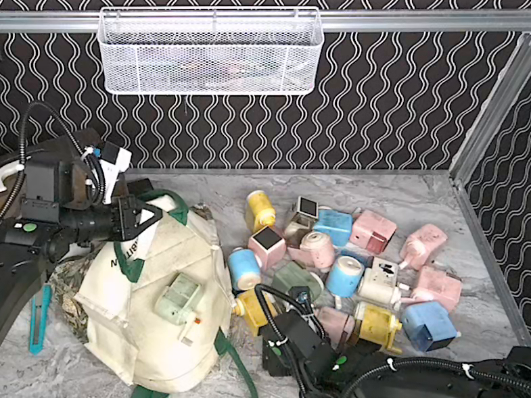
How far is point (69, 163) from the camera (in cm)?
66.3
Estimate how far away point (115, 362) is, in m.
0.836
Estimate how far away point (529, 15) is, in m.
0.949
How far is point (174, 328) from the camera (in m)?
0.954
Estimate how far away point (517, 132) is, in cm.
105.3
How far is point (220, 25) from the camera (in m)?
0.933
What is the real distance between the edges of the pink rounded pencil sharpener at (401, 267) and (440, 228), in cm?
10.9
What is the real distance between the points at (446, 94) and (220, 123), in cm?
49.6
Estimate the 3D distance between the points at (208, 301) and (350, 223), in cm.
34.7
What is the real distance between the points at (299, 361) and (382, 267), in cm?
39.3
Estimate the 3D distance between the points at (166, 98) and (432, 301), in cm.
69.0
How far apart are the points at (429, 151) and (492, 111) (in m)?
0.165
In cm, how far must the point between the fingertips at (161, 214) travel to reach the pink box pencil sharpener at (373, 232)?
49.5
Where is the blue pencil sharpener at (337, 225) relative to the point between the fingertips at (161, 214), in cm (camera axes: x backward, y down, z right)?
-25.2, 1.7, 35.5
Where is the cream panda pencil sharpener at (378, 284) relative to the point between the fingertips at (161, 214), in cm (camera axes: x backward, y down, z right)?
-17.6, 13.3, 41.1
